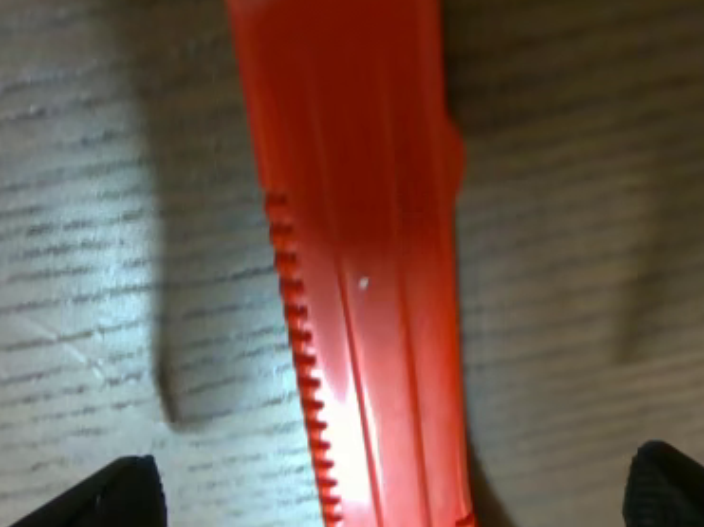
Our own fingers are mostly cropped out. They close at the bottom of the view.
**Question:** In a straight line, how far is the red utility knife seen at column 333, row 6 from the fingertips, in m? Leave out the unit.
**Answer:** 0.070

